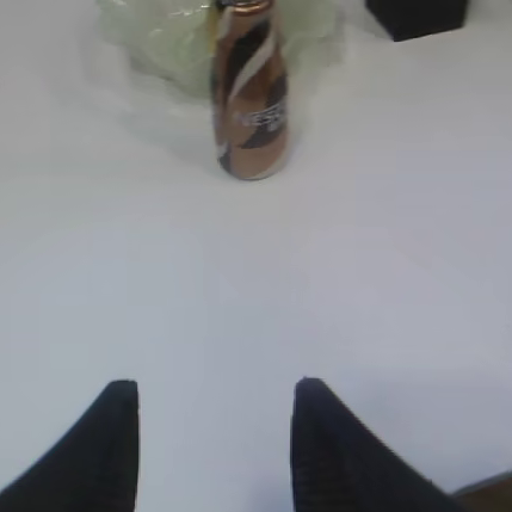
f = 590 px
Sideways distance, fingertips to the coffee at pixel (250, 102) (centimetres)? Maybe 2.8 centimetres to the right.
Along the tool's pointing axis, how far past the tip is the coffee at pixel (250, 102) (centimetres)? About 32.2 centimetres, forward only.
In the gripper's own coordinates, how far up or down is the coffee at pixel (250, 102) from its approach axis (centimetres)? Estimate: 3.3 centimetres up.
